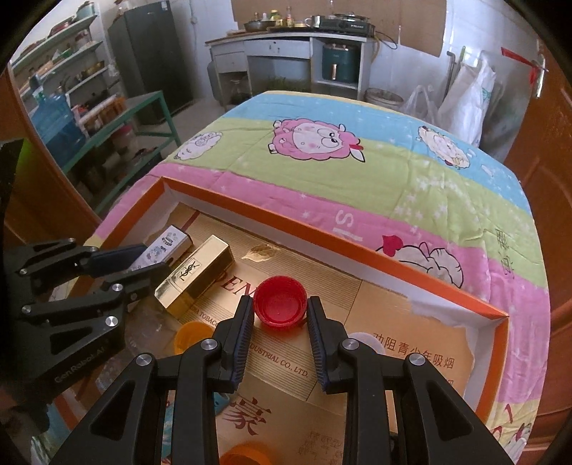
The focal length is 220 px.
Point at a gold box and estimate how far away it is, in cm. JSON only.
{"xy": [193, 277], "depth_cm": 13.0}
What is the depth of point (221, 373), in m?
0.068
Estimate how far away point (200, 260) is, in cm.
13.7
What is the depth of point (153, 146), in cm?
143.7
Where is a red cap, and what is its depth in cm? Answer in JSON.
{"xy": [281, 299], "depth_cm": 12.7}
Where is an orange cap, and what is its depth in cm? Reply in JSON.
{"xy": [193, 331], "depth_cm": 11.3}
